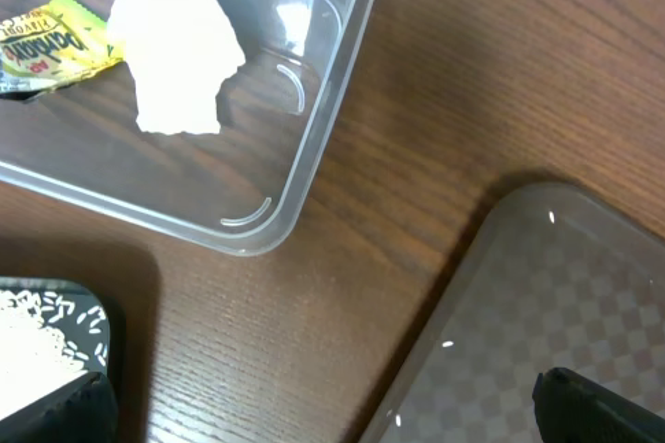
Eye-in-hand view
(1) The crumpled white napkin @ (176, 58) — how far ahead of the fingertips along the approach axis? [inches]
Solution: 6.9
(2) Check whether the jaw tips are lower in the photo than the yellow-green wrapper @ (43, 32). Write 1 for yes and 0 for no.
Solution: 1
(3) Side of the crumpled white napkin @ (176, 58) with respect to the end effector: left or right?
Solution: left
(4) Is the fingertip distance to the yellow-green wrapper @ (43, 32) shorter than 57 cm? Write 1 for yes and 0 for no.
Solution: 1
